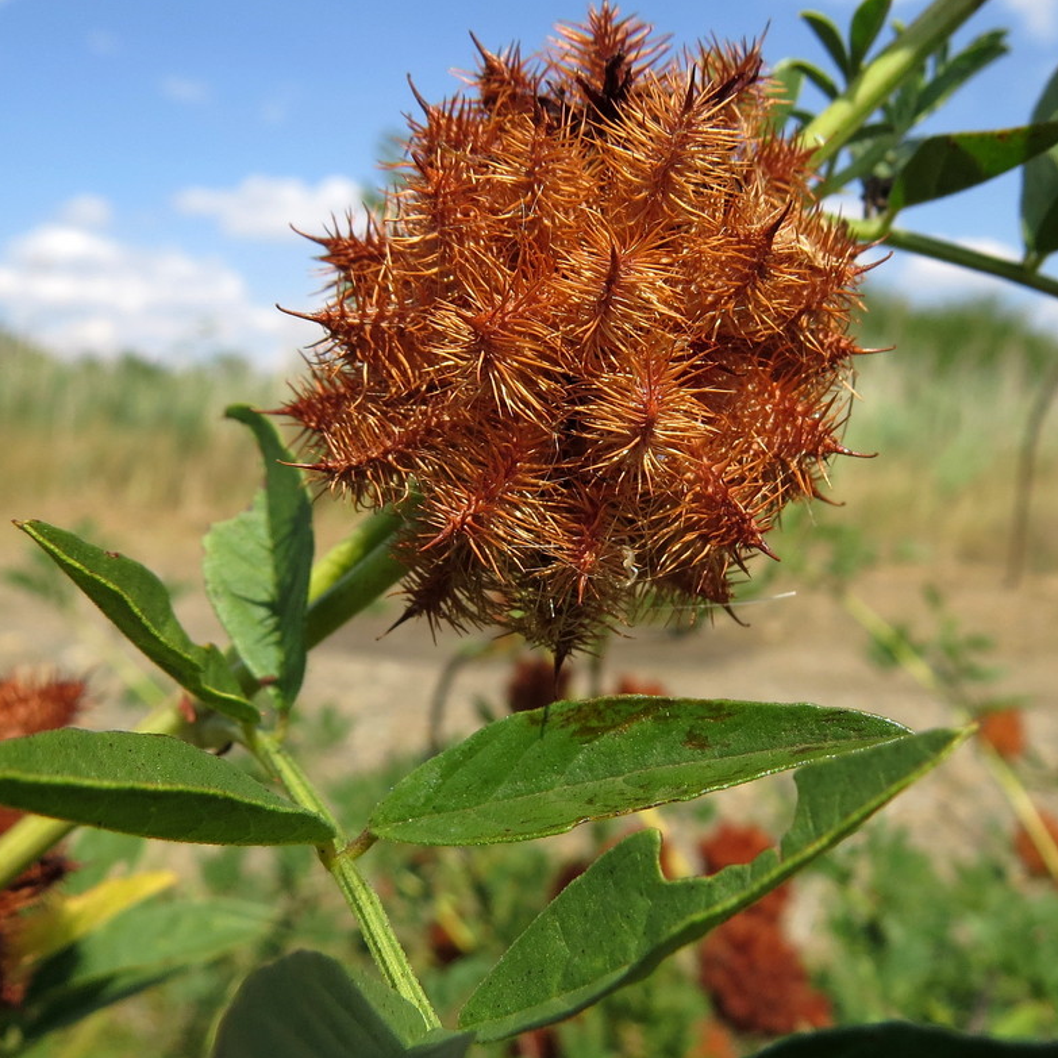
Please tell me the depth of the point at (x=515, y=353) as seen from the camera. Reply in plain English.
About 9.0 centimetres from the camera.
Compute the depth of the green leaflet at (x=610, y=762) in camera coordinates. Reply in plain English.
I'd estimate 8.6 centimetres.
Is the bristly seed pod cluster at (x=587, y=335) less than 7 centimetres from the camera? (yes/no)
No
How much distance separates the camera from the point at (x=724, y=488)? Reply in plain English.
It's roughly 9.0 centimetres from the lens.
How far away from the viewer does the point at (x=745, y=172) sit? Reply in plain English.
The camera is 9.6 centimetres from the point at (x=745, y=172).
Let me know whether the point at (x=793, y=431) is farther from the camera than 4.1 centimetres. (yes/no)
Yes
